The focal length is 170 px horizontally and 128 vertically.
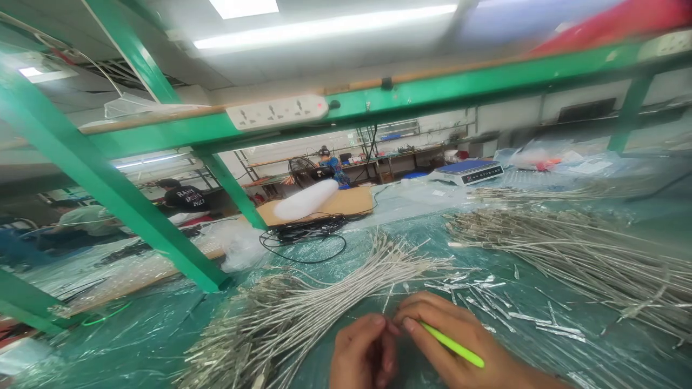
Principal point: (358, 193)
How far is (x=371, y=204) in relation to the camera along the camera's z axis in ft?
2.869

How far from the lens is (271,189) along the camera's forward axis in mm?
4231

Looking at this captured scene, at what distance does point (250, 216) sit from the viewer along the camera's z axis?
738 mm

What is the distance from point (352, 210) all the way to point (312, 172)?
0.778 metres

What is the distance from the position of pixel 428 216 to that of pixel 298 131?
2.097 ft

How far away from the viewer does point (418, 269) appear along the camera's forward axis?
1.281ft

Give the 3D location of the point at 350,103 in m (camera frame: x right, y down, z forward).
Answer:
(-0.016, -0.244, 0.343)

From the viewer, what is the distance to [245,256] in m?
0.560

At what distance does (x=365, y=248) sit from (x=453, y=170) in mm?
759

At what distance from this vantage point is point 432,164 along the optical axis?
3626mm

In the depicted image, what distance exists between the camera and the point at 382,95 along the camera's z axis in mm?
342

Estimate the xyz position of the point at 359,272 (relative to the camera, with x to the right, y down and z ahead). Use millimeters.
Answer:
(2, 254, 411)

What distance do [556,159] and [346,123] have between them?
115.2 centimetres

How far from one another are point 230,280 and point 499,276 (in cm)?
69.4

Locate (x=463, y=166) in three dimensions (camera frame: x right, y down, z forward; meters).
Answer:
(0.583, -0.200, 0.932)

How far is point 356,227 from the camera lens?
0.674 metres

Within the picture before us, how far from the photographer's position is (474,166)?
0.929 metres
